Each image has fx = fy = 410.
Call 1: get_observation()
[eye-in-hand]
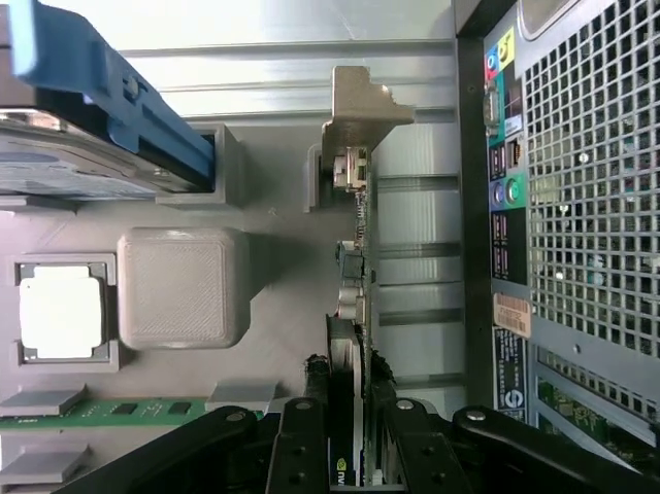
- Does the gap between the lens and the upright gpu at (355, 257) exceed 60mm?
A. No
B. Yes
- B.
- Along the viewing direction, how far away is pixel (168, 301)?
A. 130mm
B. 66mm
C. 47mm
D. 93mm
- D.
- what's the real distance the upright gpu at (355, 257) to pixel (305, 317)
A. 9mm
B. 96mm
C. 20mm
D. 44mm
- B.
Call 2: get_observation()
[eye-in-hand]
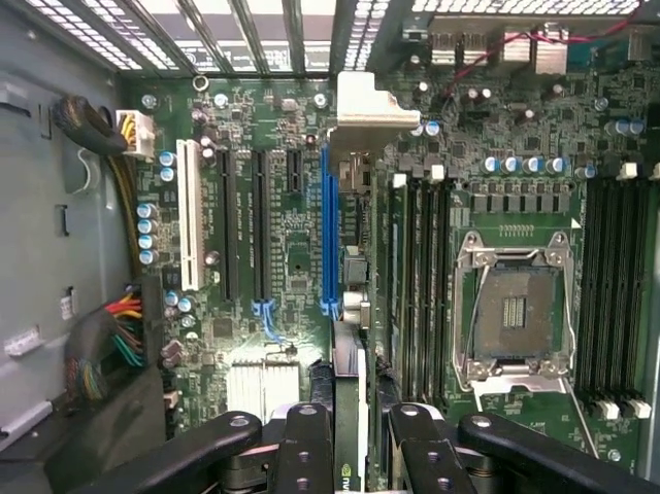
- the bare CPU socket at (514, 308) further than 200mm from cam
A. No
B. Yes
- B.
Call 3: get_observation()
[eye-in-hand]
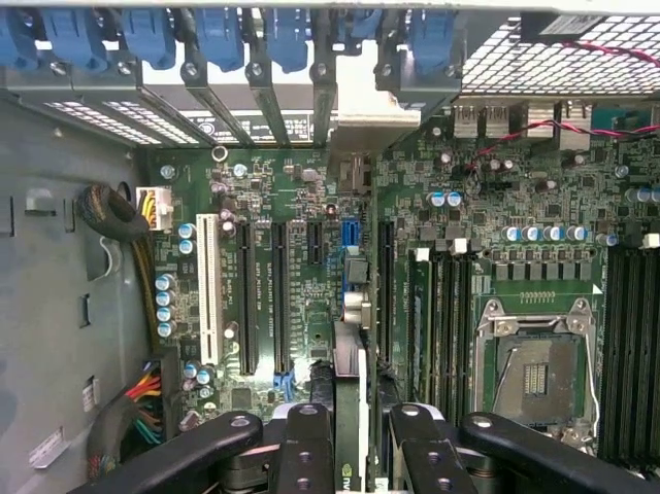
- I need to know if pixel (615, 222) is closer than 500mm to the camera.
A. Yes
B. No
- A.
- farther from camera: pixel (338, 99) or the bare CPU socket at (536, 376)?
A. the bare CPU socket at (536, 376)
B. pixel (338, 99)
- A.
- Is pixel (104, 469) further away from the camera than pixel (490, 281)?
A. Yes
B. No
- B.
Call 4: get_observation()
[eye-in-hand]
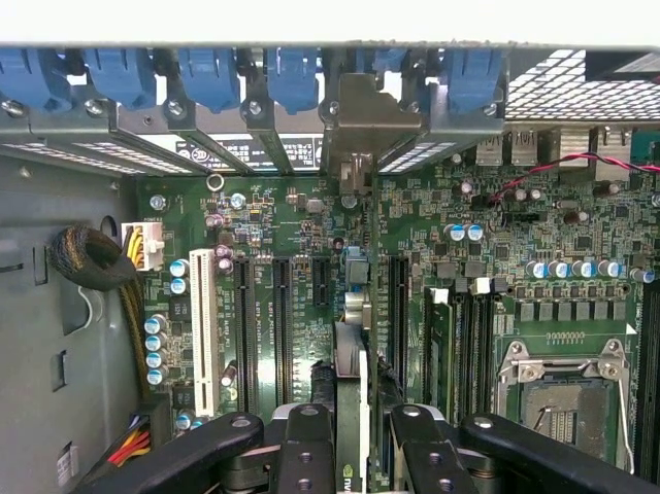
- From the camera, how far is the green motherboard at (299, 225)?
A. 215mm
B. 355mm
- A.
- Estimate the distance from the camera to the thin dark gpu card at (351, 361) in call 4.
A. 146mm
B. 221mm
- A.
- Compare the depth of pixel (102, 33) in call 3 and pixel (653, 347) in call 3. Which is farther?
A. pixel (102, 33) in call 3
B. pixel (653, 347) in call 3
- B.
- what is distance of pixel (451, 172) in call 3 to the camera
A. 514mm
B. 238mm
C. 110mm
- B.
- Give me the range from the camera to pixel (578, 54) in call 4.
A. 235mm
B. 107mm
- B.
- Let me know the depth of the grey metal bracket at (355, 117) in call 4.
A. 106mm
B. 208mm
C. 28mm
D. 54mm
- A.
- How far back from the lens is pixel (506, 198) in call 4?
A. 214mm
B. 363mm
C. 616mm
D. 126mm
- A.
